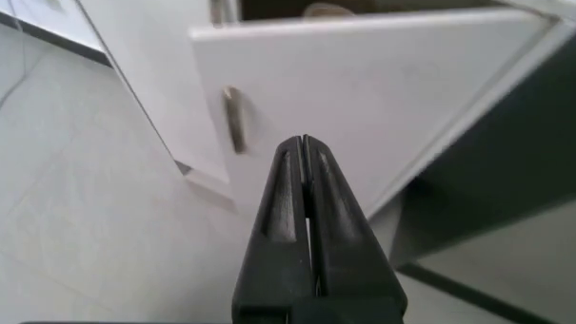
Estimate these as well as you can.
[request] Depth reading at pixel (180, 227)? Tell me briefly.
[reply] Roughly 101.9 cm from the viewpoint.
[request] what is distance of pixel (247, 129) to the camera
Tell me briefly.
[reply] 34.4 cm, roughly.
[request] Tell me how far into the scene pixel (446, 48) sits, measured from the camera. Answer in a sentence.
[reply] I'd say 27.8 cm.
[request] Compared with pixel (165, 269), is pixel (154, 30) farther from the camera?
[reply] No
[request] distance from camera to pixel (431, 168)? Answer in a sentence.
[reply] The camera is 85.6 cm from pixel (431, 168).
[request] Calculate the distance from pixel (446, 48) to pixel (180, 227). Answer in a sentence.
[reply] It comes to 94.6 cm.
[request] please estimate depth for pixel (92, 193)
Answer in a sentence.
[reply] I'd say 105.0 cm.
